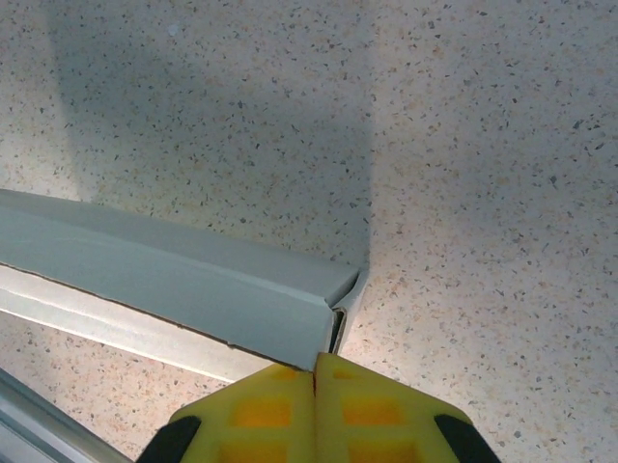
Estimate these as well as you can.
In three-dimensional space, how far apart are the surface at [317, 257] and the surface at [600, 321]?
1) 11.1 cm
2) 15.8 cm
2
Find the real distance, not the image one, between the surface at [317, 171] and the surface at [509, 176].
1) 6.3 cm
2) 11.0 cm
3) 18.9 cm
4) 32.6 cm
2
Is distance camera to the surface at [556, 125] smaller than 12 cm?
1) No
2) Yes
1
